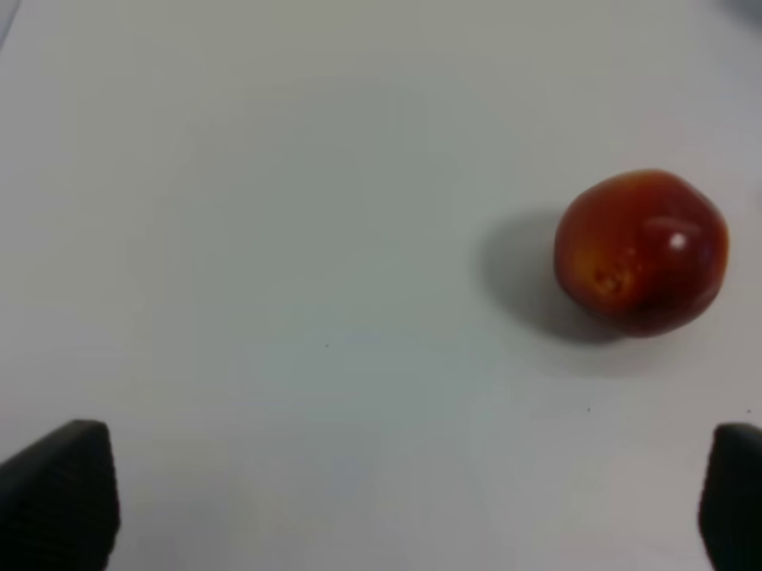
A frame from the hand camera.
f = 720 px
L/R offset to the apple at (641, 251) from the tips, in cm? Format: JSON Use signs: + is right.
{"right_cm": 10.5}
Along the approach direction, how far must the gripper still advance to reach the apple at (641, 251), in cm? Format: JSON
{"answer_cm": 18.7}
